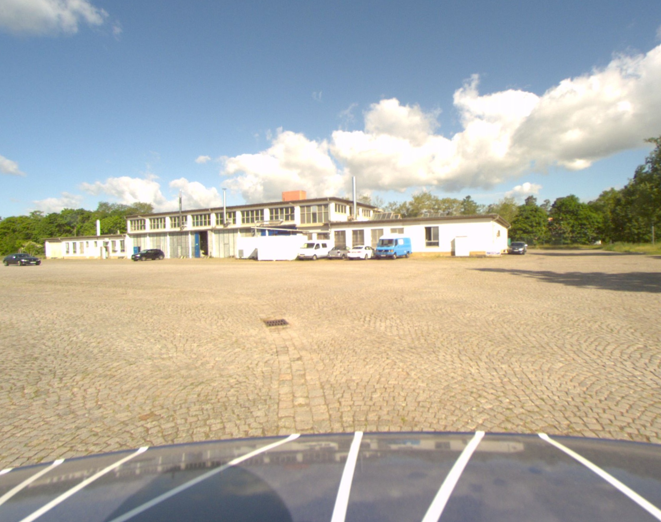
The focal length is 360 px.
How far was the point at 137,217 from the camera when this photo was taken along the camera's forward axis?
63978mm

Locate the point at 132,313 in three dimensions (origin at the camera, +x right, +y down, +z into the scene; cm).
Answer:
(-521, 138, 1007)

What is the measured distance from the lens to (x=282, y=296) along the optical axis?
11973 millimetres

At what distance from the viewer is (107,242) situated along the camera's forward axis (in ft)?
221

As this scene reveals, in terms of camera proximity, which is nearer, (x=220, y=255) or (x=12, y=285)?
(x=12, y=285)

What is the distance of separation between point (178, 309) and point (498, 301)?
28.6 ft

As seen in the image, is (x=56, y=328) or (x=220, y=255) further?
(x=220, y=255)

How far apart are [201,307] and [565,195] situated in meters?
86.3

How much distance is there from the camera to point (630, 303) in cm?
822

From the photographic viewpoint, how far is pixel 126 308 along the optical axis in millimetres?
11008

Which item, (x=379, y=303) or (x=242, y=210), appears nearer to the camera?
(x=379, y=303)

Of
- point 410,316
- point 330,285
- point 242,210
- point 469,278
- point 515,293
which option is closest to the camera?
point 410,316

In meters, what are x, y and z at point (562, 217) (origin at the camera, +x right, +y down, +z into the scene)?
(50.66, -9.51, 73.74)

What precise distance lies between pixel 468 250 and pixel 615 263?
1509 centimetres

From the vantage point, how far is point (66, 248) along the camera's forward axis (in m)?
74.4

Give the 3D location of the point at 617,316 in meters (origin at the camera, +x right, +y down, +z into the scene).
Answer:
(5.77, 1.11, 6.75)

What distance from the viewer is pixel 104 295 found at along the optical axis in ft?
48.1

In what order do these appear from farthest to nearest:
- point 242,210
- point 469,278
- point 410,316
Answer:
1. point 242,210
2. point 469,278
3. point 410,316

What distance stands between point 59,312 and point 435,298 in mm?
10192

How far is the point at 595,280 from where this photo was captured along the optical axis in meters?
14.0

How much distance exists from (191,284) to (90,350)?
10876 millimetres

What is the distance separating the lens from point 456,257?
109 ft

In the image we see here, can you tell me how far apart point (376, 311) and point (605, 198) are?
8260cm
